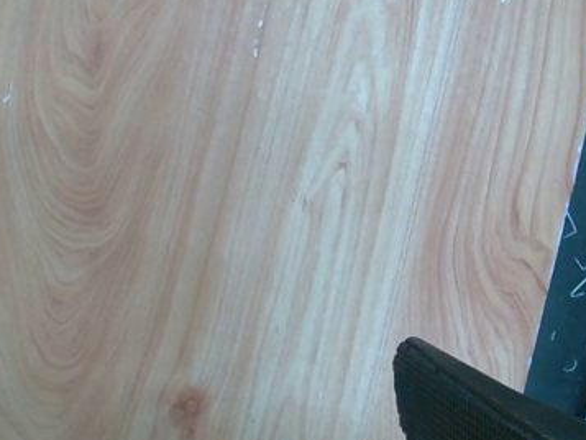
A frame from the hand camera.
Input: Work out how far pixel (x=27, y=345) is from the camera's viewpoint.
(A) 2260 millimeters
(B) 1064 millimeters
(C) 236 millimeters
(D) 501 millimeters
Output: C
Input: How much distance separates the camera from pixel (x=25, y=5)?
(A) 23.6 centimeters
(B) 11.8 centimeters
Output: A
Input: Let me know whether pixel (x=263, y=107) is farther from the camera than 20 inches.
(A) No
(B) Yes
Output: A
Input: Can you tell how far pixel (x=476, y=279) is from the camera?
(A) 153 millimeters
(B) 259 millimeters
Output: B
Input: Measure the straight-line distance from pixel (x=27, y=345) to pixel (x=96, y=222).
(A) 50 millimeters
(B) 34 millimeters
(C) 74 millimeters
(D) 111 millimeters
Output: A
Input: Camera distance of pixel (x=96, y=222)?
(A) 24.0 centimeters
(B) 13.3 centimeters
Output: A
